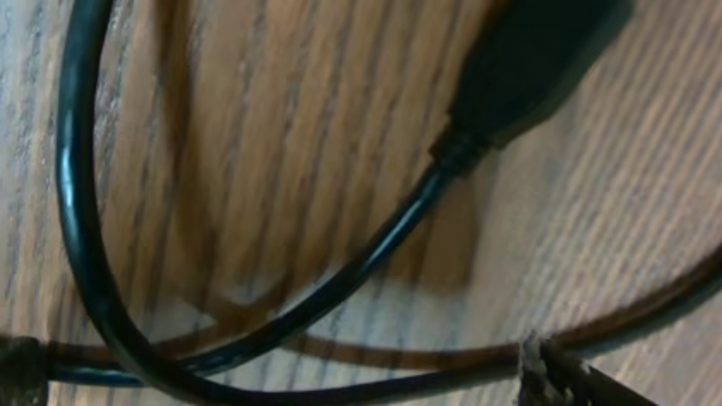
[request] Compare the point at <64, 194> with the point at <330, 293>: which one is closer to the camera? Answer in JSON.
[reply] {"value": "point at <64, 194>"}
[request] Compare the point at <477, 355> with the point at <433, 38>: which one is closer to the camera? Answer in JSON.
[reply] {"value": "point at <433, 38>"}
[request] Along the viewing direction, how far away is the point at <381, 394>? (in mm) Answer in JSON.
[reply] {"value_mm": 119}
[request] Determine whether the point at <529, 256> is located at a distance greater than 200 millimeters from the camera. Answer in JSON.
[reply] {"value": false}
